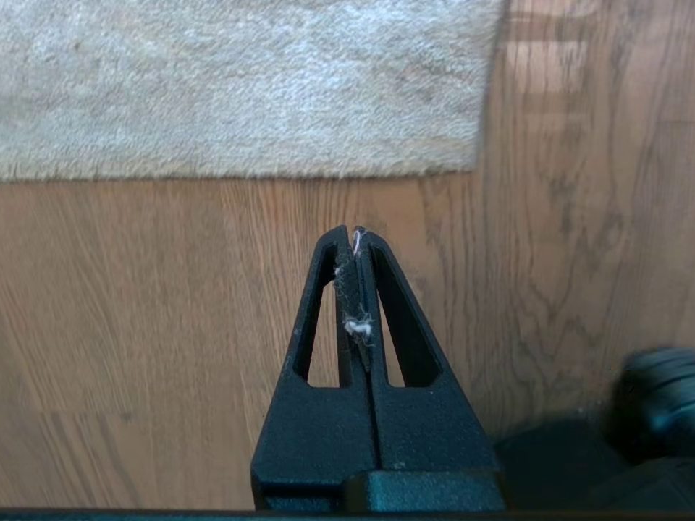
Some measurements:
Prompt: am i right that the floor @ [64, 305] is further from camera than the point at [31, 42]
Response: yep

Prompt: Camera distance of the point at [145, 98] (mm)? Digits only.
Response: 391

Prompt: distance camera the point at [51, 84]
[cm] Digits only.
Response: 38.4

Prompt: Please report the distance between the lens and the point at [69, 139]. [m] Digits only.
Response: 0.401

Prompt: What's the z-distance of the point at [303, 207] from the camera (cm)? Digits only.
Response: 44.4

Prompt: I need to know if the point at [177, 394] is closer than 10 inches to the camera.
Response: nope

